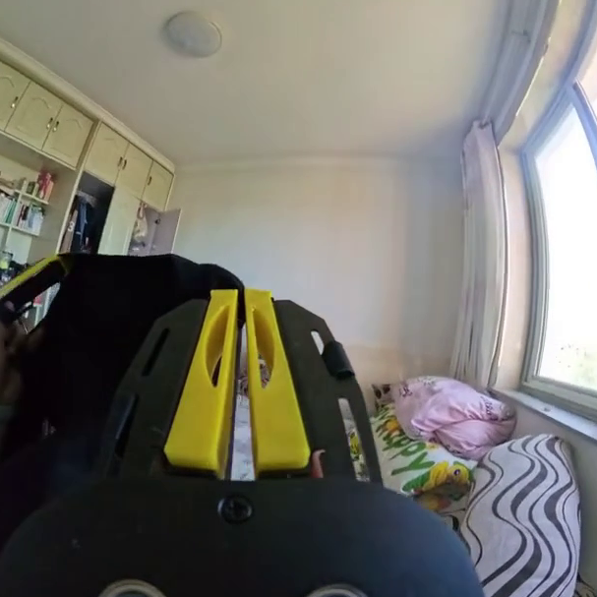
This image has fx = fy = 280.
### I need to know which of the spot at pixel (272,511) and the spot at pixel (304,229) is farther from the camera.
spot at pixel (304,229)

### Let me know the depth of the spot at pixel (370,264). In m, please.
2.30

### Distance of the spot at pixel (74,101) from the lens (m)?
1.43

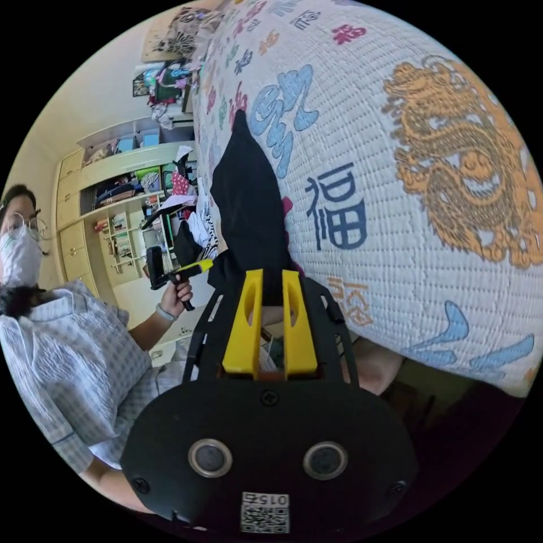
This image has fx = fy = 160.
### I need to know which of the spot at pixel (184,185) and the spot at pixel (154,192) is farther from the camera.
spot at pixel (154,192)

### Let me know the depth of the spot at pixel (180,191). In m, please.
1.05

### Distance of the spot at pixel (141,287) from the lens (m)?
2.20

